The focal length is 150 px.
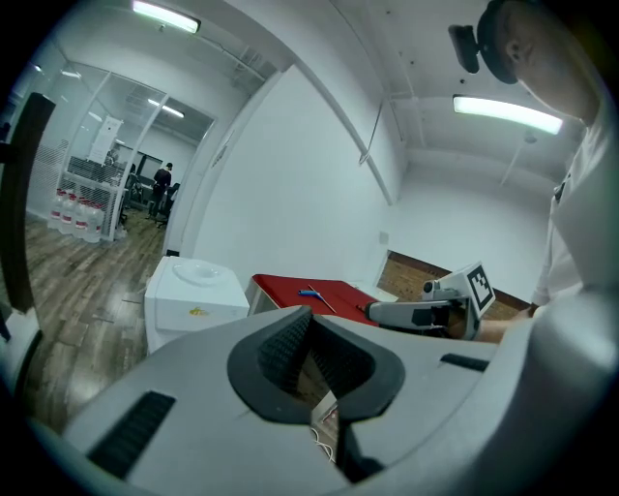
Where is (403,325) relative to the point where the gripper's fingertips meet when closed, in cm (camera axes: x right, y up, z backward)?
(10.0, -3.8, -2.7)

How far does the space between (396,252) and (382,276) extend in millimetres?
489

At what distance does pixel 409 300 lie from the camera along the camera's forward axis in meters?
1.999

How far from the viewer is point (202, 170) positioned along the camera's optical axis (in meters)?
1.700

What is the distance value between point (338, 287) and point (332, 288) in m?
0.123

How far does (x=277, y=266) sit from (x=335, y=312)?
0.497 meters

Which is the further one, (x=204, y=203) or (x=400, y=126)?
(x=400, y=126)

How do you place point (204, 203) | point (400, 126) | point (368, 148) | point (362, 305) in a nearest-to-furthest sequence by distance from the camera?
1. point (204, 203)
2. point (362, 305)
3. point (368, 148)
4. point (400, 126)

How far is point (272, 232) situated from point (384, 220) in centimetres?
199.4

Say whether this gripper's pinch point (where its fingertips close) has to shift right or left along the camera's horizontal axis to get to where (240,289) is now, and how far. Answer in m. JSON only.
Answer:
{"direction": "left", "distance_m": 0.243}

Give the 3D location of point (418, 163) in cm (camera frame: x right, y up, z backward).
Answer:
(199.1, 151.3, -208.2)

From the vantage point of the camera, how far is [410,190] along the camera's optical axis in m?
2.200

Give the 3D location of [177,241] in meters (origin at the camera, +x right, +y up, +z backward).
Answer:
(-1.956, 0.060, -1.715)

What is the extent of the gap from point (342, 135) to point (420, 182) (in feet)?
6.601

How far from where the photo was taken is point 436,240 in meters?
1.852

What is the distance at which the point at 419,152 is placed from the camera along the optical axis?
1.849m

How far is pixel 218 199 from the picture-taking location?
62.2 cm

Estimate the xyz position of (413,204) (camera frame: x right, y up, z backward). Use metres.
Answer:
(1.788, 0.704, -2.143)

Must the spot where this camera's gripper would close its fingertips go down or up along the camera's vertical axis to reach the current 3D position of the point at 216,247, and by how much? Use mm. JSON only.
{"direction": "up", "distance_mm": 44}

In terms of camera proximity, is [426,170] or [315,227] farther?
[426,170]

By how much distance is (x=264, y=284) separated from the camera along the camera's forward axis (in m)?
0.828

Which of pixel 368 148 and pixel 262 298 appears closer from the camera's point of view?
pixel 262 298

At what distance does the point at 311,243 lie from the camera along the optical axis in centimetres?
118.5

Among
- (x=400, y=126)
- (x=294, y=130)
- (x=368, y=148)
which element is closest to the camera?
(x=294, y=130)

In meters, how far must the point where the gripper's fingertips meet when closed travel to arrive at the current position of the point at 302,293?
0.788

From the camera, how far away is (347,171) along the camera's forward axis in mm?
1228

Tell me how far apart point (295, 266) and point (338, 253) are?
582mm
